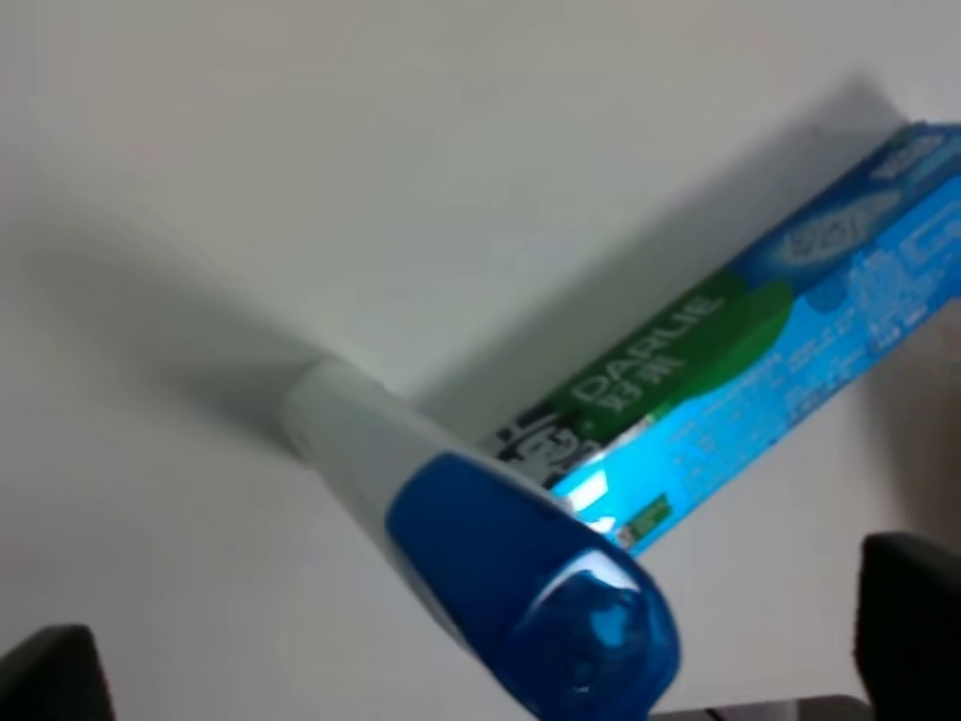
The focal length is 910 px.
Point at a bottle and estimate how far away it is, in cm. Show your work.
Location: (466, 524)
Edges: (422, 603), (535, 487)
Size in the image = √((535 - 422)² + (603 - 487)²) = 162 px
True size ≈ 3.4 cm
Depth = focal length · true size / size in the image = 910 · 3.4 / 162 = 19.1 cm
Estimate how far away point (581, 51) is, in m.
0.321
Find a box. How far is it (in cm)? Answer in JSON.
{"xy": [723, 361], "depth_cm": 30.6}
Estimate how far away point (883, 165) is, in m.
0.368
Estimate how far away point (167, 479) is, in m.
0.286
